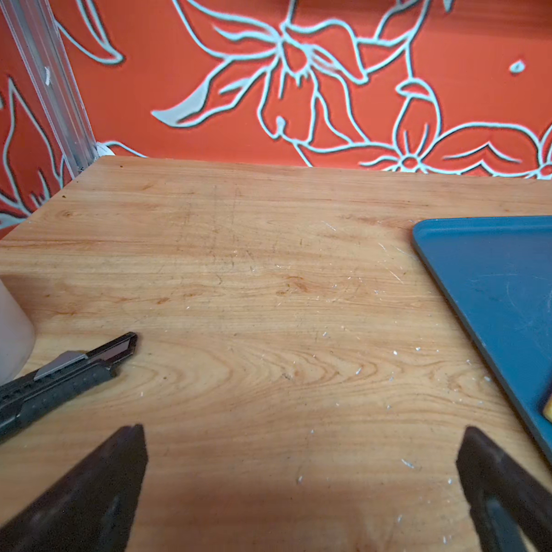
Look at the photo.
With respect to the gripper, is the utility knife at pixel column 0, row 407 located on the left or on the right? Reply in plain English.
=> Going by the photo, left.
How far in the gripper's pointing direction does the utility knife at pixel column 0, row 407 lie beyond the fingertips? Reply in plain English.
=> The utility knife at pixel column 0, row 407 is 56 millimeters ahead.
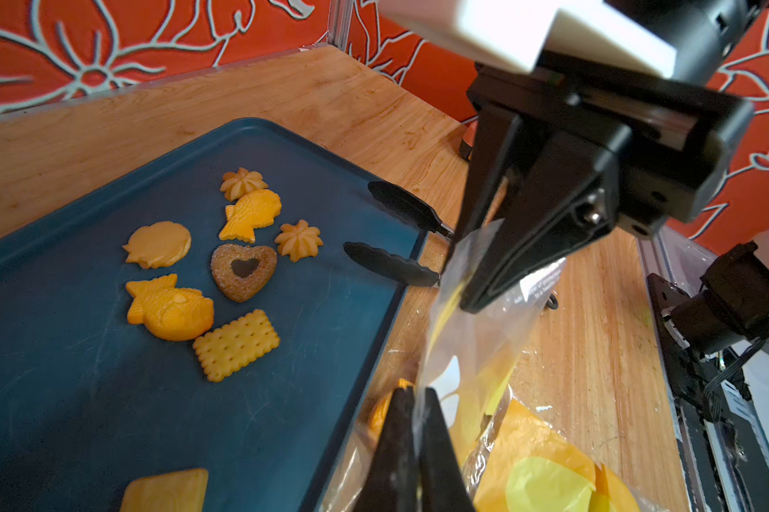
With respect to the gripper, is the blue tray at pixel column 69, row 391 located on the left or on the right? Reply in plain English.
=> Going by the photo, left.
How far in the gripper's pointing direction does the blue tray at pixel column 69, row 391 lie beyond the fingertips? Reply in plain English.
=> The blue tray at pixel column 69, row 391 is 59 millimeters ahead.
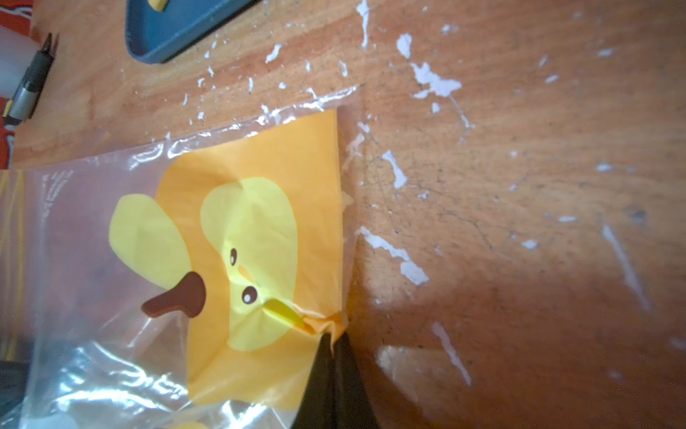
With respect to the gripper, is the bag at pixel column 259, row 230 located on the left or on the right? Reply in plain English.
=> Going by the photo, left.
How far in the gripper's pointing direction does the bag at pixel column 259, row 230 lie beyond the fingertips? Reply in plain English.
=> The bag at pixel column 259, row 230 is 33 millimeters ahead.
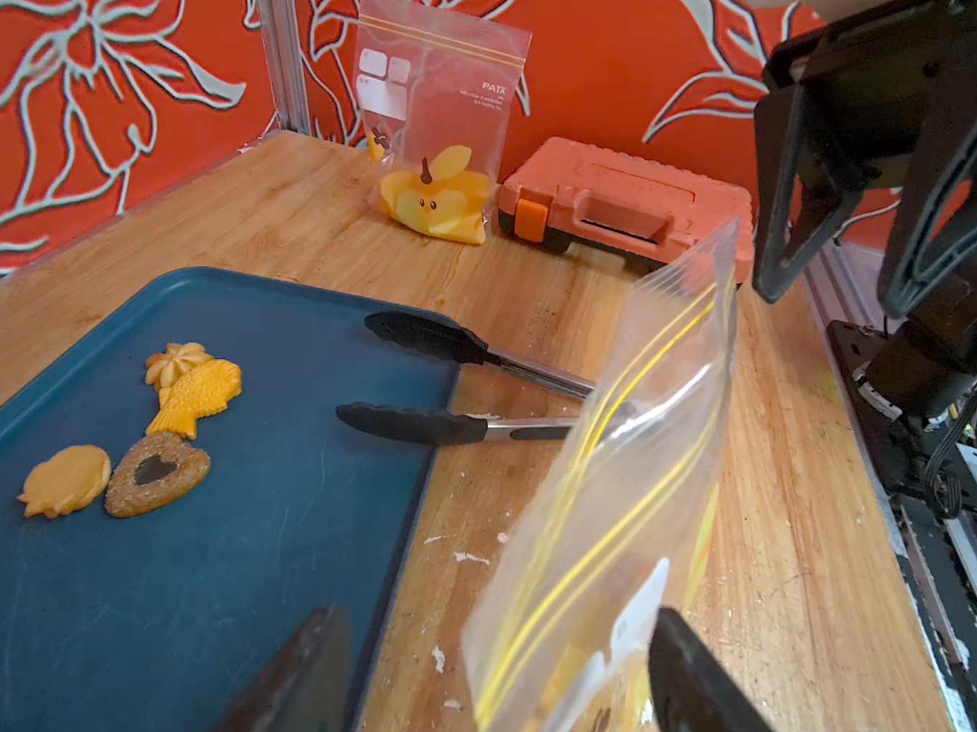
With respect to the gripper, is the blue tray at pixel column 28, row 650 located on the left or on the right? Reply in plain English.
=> Going by the photo, left.
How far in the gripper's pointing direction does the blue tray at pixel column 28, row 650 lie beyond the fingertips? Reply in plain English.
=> The blue tray at pixel column 28, row 650 is 79 millimeters ahead.
